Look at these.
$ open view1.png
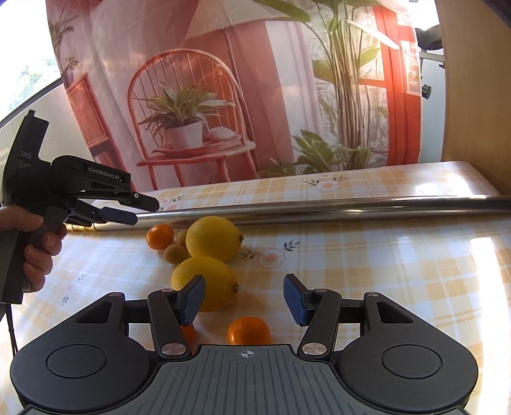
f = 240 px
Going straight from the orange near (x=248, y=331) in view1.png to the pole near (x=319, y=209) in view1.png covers 17 centimeters.
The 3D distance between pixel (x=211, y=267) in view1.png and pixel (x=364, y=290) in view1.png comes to 15 centimeters.
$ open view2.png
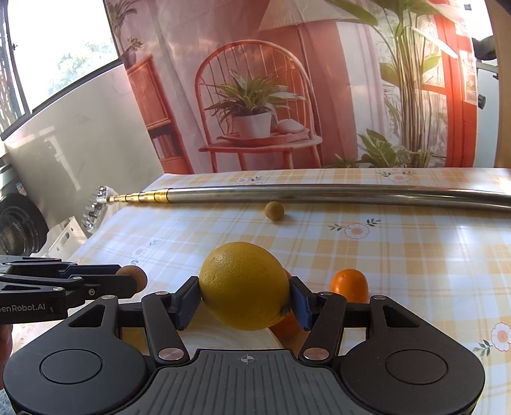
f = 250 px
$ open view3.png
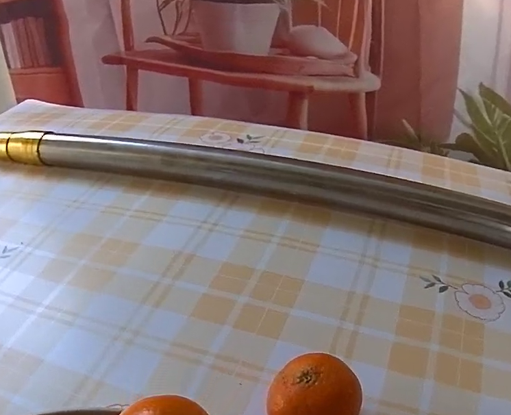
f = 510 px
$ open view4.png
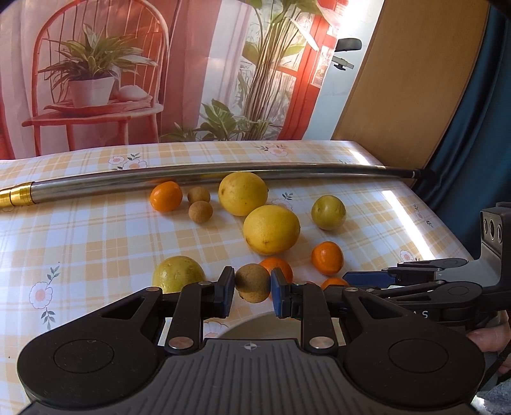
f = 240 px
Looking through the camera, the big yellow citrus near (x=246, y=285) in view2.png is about 12 centimeters away.
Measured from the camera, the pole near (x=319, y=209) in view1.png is 28 centimeters away.
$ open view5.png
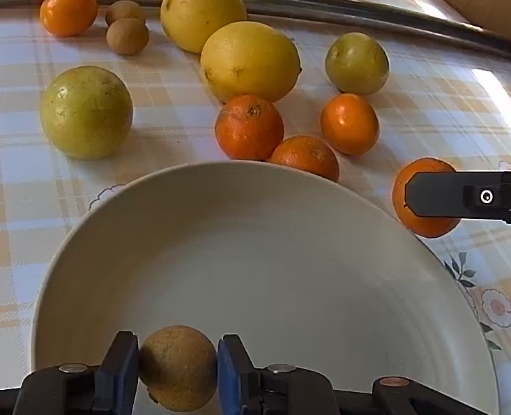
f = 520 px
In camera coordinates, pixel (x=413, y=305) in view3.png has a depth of 27 centimeters.
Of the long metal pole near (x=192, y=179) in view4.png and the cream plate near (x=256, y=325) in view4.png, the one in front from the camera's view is the cream plate.
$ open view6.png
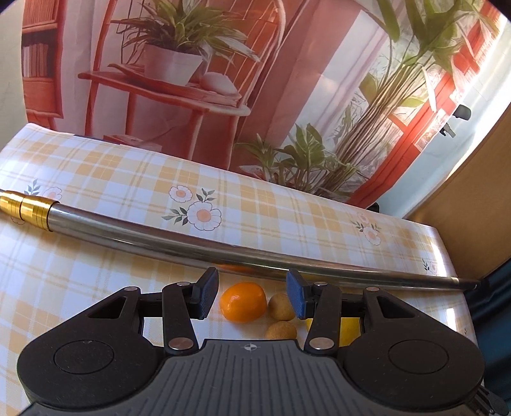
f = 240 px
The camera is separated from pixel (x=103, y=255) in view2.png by 38 centimeters.
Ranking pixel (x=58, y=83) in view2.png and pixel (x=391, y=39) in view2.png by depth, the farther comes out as pixel (x=58, y=83) in view2.png.
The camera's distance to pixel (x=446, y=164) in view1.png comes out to 35 centimeters.
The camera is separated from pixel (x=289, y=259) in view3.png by 31 centimeters.
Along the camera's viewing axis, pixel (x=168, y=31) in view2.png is 68 centimeters out.
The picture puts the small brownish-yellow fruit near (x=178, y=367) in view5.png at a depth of 13 centimeters.
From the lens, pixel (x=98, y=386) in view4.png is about 4 centimeters away.
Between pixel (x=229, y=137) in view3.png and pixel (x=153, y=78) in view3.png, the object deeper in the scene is pixel (x=153, y=78) in view3.png.
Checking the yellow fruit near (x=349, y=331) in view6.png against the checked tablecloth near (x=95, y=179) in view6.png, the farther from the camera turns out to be the checked tablecloth.
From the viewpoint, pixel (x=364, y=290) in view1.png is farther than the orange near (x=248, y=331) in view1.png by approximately 4 centimeters.
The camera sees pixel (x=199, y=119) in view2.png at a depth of 87 centimeters.
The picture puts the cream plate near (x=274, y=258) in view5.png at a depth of 25 centimeters.
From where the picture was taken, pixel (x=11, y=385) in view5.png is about 17 centimeters away.
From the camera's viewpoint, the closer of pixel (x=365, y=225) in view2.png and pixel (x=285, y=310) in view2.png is pixel (x=285, y=310) in view2.png.
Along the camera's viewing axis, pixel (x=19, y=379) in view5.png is 17 centimeters out.
